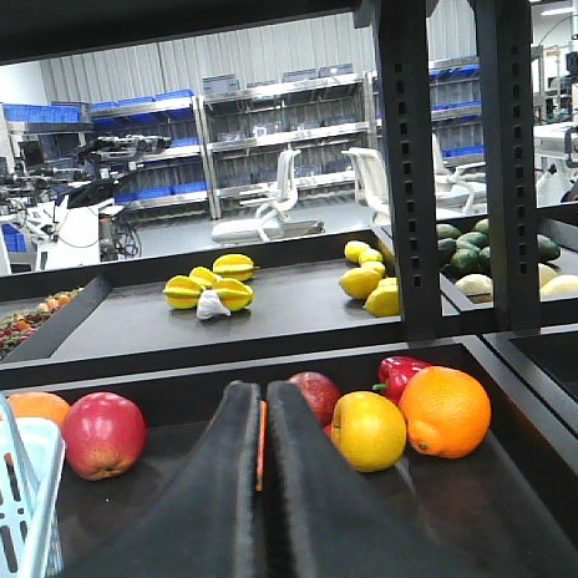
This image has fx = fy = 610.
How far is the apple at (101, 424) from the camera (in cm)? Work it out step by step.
Physical span: about 9.6 cm
Endpoints: (93, 392), (114, 474)
Span in the image = sqrt((114 - 93)^2 + (474 - 392)^2) = 85 px
Distance from the camera = focal length * physical span / span in the image = 610 * 9.6 / 85 = 68.9 cm
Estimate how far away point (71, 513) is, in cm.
66.2
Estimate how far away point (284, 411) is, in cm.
10.2
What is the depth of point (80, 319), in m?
1.342
